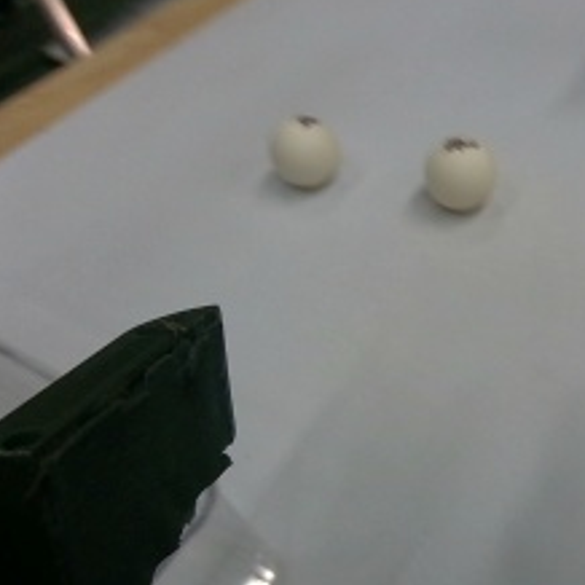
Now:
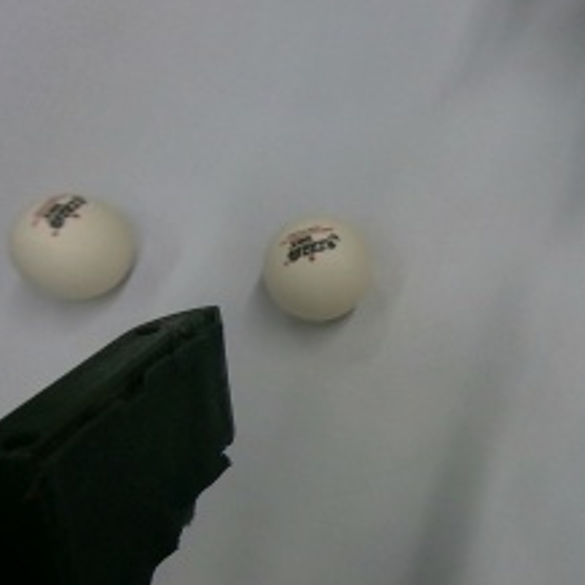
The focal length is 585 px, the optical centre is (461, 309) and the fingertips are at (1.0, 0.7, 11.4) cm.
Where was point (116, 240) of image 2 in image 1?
[329, 151]
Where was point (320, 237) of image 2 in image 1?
[468, 141]
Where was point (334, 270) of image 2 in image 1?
[475, 165]
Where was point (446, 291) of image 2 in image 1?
[546, 211]
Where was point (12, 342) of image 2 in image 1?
[249, 216]
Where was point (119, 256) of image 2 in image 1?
[329, 162]
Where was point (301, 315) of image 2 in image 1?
[446, 195]
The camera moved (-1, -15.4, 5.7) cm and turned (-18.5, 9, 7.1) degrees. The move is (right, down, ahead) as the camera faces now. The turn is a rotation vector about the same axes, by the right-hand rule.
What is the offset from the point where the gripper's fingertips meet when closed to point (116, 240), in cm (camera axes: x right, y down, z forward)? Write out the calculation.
In image 1: (329, 151)
Lens distortion: small
With the camera's turn undone = (329, 151) rotated by (18.5, -9, -7.1) degrees = (161, -67)
Parallax in y = -67 - 240 = -307 px
Pixels from centre = -67 - 309 = -376 px
Depth = (focal length * move down - pixels from centre * move ahead) / parallax = (585 * (-15.4) - (-376) * 5.7) / (-307) = (-9009 - (-2143.2)) / (-307) = -6865.8 / (-307) = 22.4 cm
Right of the camera ~ -13.4 cm
Down from the camera ~ -2.7 cm
From the fingertips = (right, down, depth) - fingertips = (-13.4, -2.7, 22.4) - (1.0, 0.7, 11.4) = (-14.4, -3.4, 11.0) cm
Would the fingertips close on that exact spot? no
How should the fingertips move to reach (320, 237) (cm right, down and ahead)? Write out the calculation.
In image 1: (468, 141)
Lens distortion: small
With the camera's turn undone = (468, 141) rotated by (18.5, -9, -7.1) degrees = (330, -91)
Parallax in y = -91 - 237 = -328 px
Pixels from centre = -91 - 309 = -400 px
Depth = (focal length * move down - pixels from centre * move ahead) / parallax = (585 * (-15.4) - (-400) * 5.7) / (-328) = (-9009 - (-2280)) / (-328) = -6729 / (-328) = 20.5 cm
Right of the camera = (x - centre x) * depth / focal length = (320 - 461) * 20.5 / 585 = -4.9 cm
Down from the camera = (y - centre y) * depth / focal length = (237 - 309) * 20.5 / 585 = -2.5 cm
From the fingertips = (right, down, depth) - fingertips = (-4.9, -2.5, 20.5) - (1.0, 0.7, 11.4) = (-5.9, -3.2, 9.1) cm
Would the fingertips close on that exact spot? no
